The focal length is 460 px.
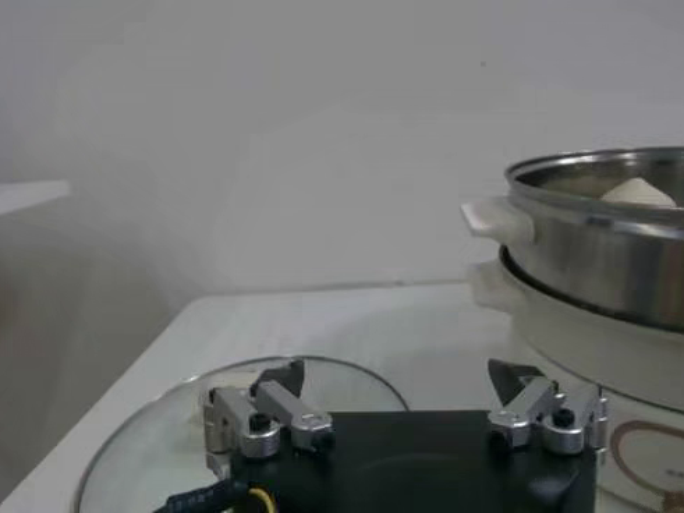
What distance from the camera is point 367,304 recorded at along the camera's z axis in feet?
2.242

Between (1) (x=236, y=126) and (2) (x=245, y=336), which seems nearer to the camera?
(2) (x=245, y=336)

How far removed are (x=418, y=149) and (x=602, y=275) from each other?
0.437m

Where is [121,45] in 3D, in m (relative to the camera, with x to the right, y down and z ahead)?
(-0.302, -0.290, 0.650)

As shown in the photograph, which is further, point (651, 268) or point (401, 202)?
point (401, 202)

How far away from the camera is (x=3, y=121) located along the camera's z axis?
0.697m

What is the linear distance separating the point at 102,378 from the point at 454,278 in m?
0.645

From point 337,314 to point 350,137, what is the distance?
258mm

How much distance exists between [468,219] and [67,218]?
0.655 metres

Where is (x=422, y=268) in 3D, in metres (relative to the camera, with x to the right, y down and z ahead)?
(0.131, 0.019, 0.733)

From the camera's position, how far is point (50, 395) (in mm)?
859

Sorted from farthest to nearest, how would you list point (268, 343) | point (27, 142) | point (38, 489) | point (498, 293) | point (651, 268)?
1. point (27, 142)
2. point (268, 343)
3. point (38, 489)
4. point (498, 293)
5. point (651, 268)

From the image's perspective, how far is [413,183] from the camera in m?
0.689

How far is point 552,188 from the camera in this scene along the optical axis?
44.2 cm

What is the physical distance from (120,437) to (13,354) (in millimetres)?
529

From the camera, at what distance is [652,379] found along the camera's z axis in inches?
10.54

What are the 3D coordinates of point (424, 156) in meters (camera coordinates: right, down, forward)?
(0.123, -0.147, 0.674)

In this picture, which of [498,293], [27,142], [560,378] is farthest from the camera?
[27,142]

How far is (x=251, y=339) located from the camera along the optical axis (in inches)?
24.01

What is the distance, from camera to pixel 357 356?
54.8 cm

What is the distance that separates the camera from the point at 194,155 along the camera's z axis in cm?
69.6

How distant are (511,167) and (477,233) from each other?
4.22 inches

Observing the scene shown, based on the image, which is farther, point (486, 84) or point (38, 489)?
point (486, 84)
